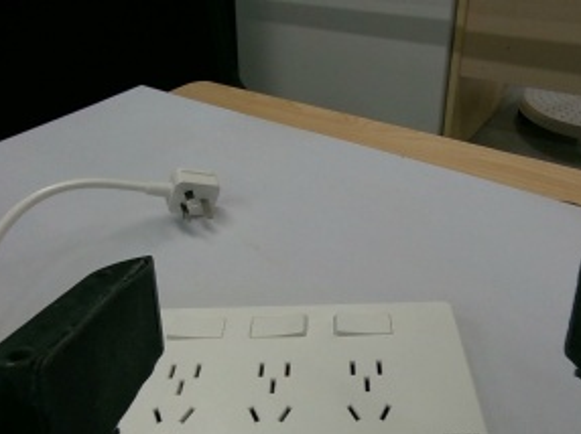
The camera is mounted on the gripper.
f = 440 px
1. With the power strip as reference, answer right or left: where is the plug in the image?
left
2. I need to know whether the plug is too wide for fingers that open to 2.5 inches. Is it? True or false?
false
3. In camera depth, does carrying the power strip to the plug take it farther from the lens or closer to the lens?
farther
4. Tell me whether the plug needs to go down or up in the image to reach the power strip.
down
